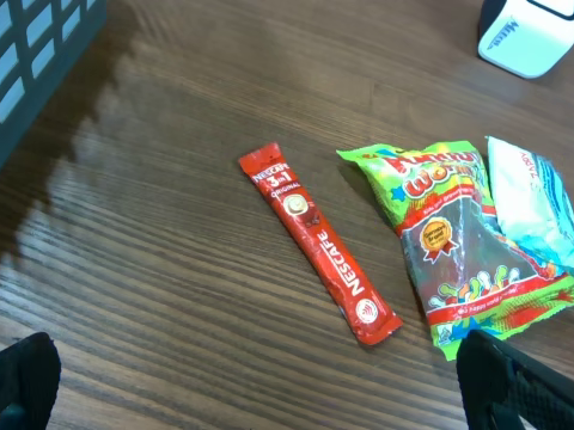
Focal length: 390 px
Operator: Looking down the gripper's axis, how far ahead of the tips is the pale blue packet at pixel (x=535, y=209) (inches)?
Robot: 7.9 inches more.
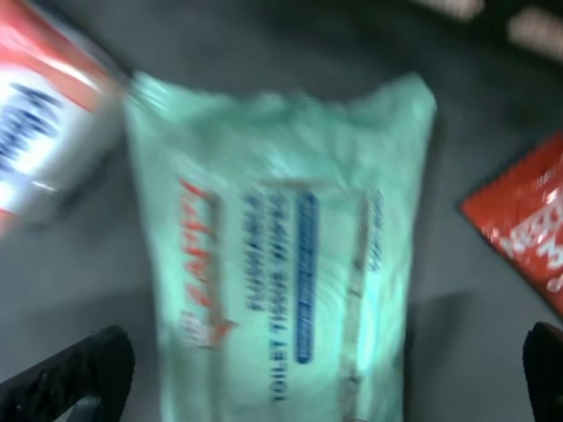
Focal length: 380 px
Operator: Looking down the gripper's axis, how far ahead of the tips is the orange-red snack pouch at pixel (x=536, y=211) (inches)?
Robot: 1.2 inches more.
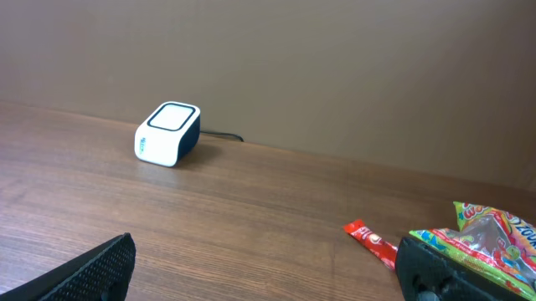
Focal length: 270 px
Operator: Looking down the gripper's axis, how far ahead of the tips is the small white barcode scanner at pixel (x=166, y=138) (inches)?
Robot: 14.6 inches more.
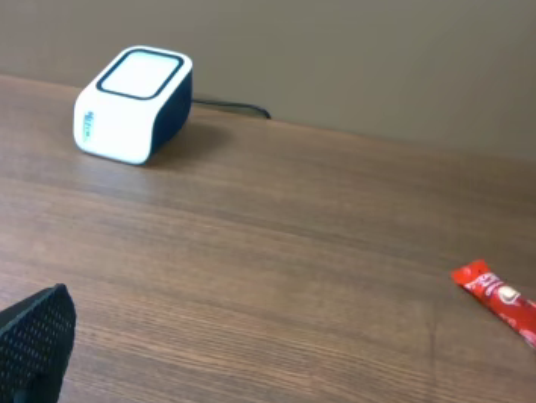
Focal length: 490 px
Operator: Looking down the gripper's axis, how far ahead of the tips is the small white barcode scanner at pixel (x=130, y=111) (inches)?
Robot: 14.6 inches more.
